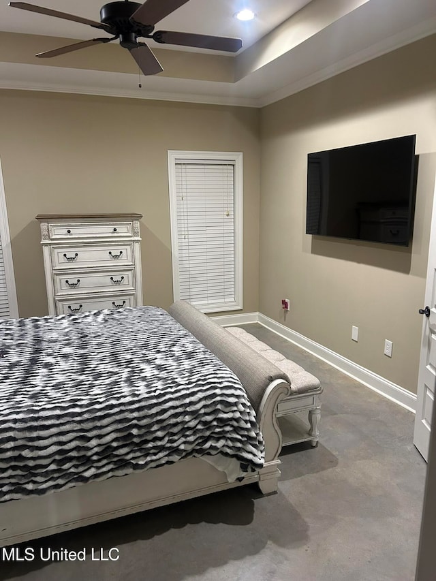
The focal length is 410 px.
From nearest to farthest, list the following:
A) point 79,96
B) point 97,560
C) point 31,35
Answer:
1. point 97,560
2. point 31,35
3. point 79,96

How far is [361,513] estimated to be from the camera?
206cm

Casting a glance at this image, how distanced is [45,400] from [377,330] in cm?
255

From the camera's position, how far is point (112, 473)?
1796 mm

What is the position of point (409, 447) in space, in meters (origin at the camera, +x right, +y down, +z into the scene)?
(1.21, 0.99, 2.61)

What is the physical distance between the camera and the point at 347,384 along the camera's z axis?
3492 mm

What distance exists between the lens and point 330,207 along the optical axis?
3664 millimetres

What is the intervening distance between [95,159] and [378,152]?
9.15 feet

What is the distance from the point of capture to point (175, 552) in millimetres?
1837

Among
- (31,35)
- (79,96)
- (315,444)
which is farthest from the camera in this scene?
(79,96)

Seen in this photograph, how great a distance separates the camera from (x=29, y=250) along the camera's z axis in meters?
4.20

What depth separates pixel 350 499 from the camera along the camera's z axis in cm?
216

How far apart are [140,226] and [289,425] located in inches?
109

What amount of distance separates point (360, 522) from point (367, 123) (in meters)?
2.80

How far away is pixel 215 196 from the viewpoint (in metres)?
4.88

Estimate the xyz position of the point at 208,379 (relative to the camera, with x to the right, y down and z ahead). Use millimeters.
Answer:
(-48, 432, 2006)

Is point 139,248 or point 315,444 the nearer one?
point 315,444

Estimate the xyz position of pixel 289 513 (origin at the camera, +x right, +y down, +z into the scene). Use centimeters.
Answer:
(36, 112, 206)

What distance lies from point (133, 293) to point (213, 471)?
91.2 inches

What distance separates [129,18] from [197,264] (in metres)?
3.20

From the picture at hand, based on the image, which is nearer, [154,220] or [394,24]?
[394,24]

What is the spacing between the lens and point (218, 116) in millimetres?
4676

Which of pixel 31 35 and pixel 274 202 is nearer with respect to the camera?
pixel 31 35
